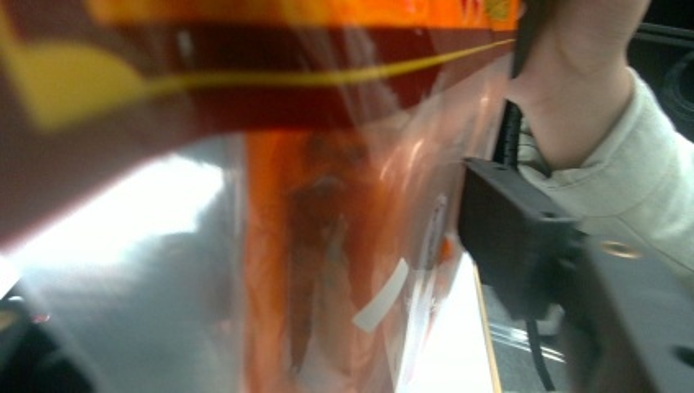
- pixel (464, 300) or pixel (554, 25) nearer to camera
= pixel (554, 25)
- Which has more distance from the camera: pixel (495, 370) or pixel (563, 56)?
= pixel (495, 370)
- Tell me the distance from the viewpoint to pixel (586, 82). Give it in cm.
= 21.5
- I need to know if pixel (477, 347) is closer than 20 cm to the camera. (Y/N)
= N
